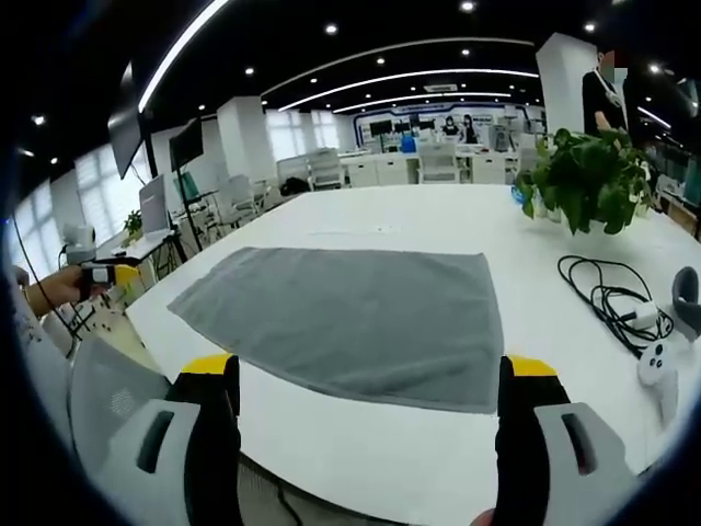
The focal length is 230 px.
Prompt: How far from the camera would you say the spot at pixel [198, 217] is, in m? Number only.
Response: 1.985

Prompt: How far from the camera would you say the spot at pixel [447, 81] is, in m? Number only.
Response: 4.717

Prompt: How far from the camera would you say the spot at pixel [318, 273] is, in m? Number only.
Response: 0.484

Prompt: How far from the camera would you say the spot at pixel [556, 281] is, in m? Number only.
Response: 0.318

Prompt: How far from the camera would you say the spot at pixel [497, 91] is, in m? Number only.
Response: 4.523

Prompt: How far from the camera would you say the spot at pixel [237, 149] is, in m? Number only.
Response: 3.790

